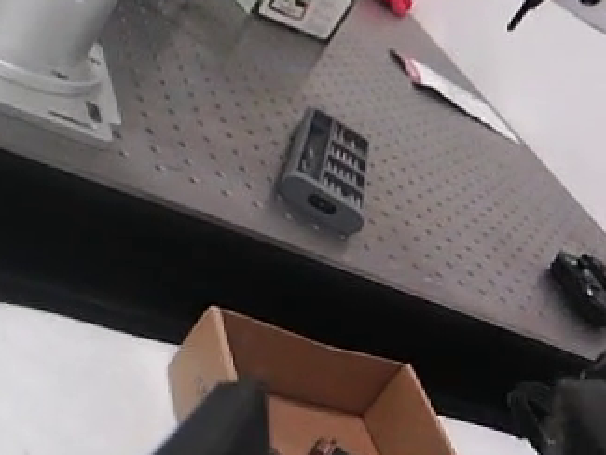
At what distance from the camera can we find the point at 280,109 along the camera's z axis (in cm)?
83.6

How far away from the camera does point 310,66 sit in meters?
1.014

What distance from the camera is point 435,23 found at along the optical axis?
1.644 m

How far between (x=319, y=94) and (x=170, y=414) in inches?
19.74

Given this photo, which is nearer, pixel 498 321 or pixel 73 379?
pixel 73 379

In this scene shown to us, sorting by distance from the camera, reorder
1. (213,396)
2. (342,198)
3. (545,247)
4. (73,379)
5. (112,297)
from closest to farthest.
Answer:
(213,396) → (73,379) → (112,297) → (342,198) → (545,247)

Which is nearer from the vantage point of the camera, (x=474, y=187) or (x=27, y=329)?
(x=27, y=329)

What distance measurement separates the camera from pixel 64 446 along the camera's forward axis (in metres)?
0.449

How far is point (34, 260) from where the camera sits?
568 mm

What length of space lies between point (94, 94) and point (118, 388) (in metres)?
0.212

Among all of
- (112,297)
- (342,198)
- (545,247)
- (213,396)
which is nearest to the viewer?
(213,396)

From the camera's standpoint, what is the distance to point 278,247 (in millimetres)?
617

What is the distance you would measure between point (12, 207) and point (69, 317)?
72 millimetres

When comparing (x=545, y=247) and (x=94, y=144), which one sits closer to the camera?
(x=94, y=144)

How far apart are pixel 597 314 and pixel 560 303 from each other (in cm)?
3.6

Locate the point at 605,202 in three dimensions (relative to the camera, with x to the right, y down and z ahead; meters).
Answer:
(0.401, -0.033, 1.191)

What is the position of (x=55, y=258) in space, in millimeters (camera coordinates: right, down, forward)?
(-147, 18, 573)

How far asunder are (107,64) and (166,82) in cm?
5.4

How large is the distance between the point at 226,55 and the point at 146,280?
0.339 m

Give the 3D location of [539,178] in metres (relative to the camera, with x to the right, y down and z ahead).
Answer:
(0.320, -0.067, 1.217)

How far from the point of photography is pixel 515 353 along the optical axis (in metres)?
0.738

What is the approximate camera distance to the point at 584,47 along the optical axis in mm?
1292

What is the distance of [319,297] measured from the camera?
0.648 meters
